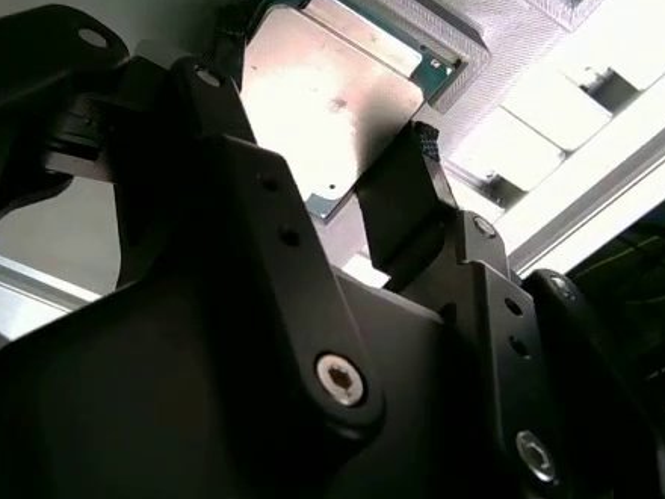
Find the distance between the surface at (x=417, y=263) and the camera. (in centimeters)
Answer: 14.1 centimeters.
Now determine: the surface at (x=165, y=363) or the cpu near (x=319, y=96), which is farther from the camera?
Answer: The cpu near (x=319, y=96).
